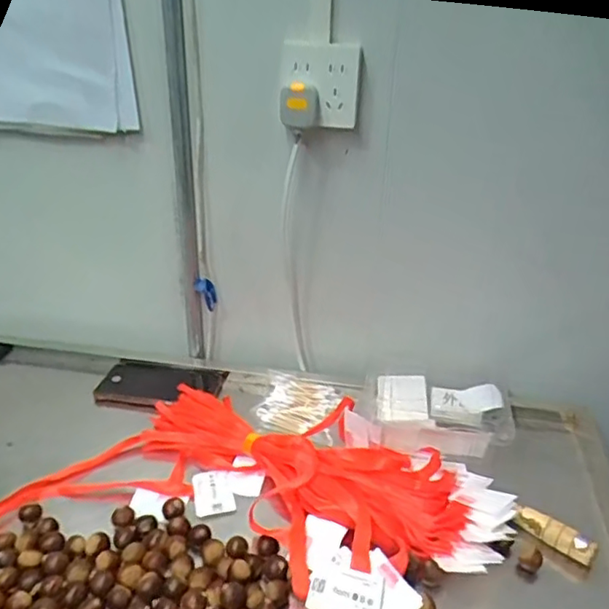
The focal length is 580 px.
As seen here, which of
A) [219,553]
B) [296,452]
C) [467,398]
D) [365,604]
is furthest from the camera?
[467,398]

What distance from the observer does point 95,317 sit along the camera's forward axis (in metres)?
0.846

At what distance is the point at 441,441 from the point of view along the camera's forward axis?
0.662 metres

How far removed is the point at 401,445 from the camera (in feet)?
2.217

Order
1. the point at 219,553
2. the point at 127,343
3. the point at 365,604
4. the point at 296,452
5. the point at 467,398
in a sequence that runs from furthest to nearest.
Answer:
the point at 127,343
the point at 467,398
the point at 296,452
the point at 219,553
the point at 365,604

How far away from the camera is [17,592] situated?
0.517m

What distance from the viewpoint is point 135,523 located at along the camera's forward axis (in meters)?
0.589

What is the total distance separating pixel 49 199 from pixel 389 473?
558 mm

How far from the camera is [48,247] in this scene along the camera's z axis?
0.806 meters

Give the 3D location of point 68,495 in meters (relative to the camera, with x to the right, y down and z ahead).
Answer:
(-0.256, 0.208, 0.629)

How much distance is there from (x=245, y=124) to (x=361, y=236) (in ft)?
0.618

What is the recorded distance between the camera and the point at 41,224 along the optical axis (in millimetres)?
791

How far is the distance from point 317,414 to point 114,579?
0.308 metres

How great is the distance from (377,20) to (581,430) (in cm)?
55.3

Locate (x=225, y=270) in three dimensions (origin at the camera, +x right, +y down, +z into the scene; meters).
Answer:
(-0.104, -0.045, 0.764)

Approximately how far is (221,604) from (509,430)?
1.178ft

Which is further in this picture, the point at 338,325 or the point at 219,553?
the point at 338,325

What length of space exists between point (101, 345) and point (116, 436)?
0.193 meters

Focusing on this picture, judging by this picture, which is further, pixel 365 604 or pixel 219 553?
pixel 219 553

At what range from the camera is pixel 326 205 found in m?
0.695

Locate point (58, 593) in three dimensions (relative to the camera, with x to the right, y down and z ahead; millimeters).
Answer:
(-219, 257, 515)

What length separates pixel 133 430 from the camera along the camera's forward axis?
0.721 m
